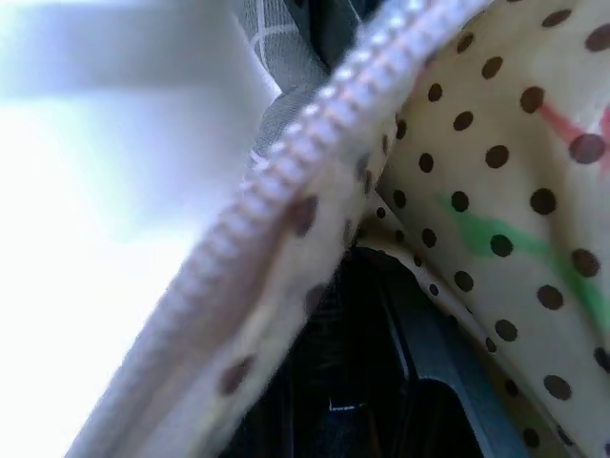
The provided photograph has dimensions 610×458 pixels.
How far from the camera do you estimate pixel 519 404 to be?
0.212 ft

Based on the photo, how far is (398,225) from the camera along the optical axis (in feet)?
0.273

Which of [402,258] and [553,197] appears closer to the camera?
[553,197]

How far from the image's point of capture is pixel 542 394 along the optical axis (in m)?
0.062

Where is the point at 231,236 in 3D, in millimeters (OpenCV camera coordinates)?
(-9, 1, 50)

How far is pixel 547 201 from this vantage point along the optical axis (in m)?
0.055

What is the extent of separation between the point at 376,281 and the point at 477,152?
1.16 inches

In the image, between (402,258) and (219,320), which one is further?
(402,258)

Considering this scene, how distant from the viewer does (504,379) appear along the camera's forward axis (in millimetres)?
67

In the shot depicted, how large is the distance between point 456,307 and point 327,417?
3.1 cm

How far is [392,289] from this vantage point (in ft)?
0.236

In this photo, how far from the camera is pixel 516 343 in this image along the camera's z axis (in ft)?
0.205

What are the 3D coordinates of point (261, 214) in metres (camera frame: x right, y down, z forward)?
(-0.005, -0.002, 0.051)

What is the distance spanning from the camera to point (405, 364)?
0.059 metres

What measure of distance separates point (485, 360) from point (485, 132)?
4.1cm

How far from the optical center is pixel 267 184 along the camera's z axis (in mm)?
53

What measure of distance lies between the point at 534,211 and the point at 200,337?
2.05 inches

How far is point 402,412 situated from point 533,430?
2.5 cm

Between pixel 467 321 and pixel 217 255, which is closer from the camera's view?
pixel 217 255

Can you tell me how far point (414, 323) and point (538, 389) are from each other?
0.075ft

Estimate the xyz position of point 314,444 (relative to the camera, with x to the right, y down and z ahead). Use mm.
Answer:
(3, 38, 66)
